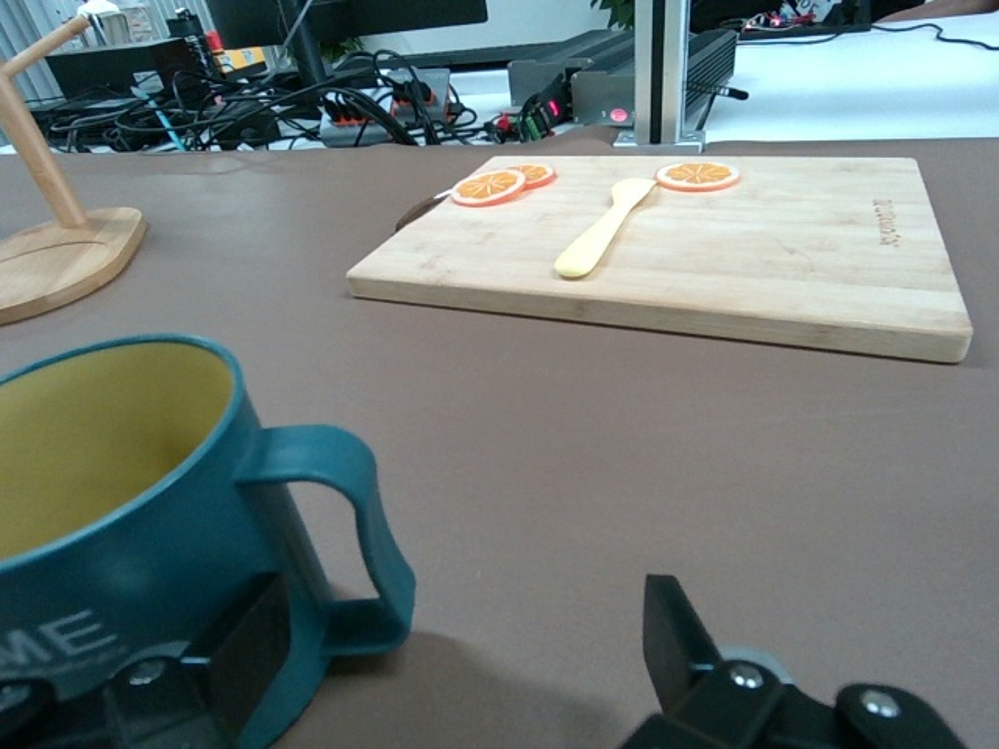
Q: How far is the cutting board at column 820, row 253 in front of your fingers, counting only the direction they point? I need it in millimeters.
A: The forward distance from the fingertips along the tool axis to the cutting board at column 820, row 253 is 175 mm.
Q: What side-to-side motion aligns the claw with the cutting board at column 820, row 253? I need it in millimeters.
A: To line the gripper up with the cutting board at column 820, row 253, it needs to move 182 mm to the right.
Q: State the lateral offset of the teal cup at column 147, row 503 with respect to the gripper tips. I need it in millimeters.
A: The left/right displacement of the teal cup at column 147, row 503 relative to the tool tip is 56 mm to the left.
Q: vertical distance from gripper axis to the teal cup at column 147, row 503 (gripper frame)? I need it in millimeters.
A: In the tool frame, the up-or-down offset from the tool line to the teal cup at column 147, row 503 is 44 mm up.
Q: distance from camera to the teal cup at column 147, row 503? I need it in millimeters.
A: The distance from the camera to the teal cup at column 147, row 503 is 112 mm.
